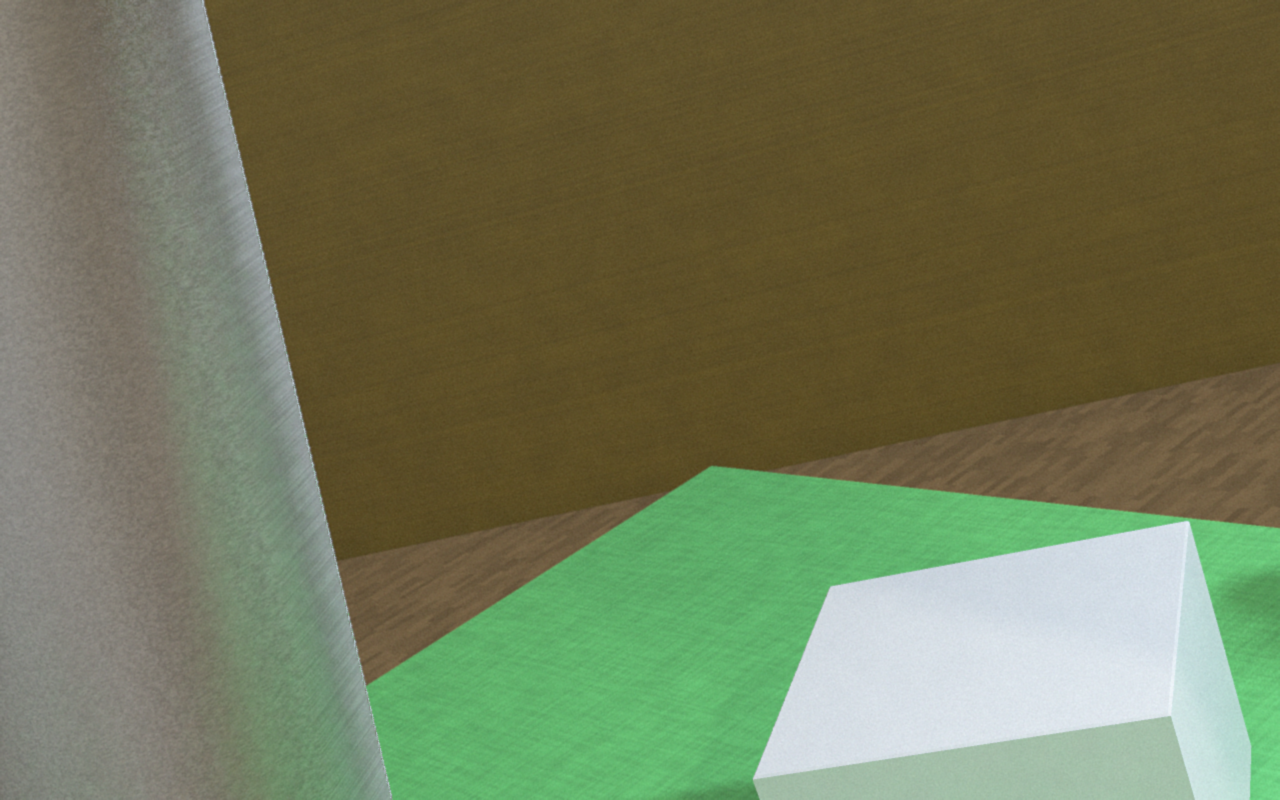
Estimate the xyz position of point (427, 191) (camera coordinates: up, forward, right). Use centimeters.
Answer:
(35.0, 369.0, -35.7)

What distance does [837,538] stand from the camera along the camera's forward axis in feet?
3.670

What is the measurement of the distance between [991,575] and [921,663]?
61 millimetres

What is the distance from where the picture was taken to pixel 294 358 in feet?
12.737

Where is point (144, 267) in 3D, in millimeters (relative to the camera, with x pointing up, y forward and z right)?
(17, 284, -64)

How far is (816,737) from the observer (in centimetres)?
72.2

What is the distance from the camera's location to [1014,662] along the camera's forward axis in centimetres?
72.5

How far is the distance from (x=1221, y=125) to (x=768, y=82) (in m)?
0.697

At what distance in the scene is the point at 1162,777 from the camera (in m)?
0.672

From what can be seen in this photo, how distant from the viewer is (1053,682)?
2.311ft

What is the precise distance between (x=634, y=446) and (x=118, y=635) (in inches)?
137.33

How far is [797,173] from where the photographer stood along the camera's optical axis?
11.523 ft

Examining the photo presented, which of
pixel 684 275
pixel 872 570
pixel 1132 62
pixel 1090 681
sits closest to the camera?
pixel 1090 681

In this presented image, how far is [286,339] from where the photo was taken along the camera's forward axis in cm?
387.1

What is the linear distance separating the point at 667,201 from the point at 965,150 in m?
0.494

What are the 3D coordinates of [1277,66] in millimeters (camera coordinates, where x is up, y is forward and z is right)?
(495, 3258, 945)

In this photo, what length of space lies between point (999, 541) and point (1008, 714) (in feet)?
1.188

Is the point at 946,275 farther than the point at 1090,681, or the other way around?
the point at 946,275

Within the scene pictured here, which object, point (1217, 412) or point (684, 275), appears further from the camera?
point (684, 275)

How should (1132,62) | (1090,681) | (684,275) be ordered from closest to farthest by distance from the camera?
1. (1090,681)
2. (1132,62)
3. (684,275)

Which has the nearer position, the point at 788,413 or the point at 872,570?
the point at 872,570

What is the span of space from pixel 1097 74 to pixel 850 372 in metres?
0.637

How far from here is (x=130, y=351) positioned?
0.930 feet
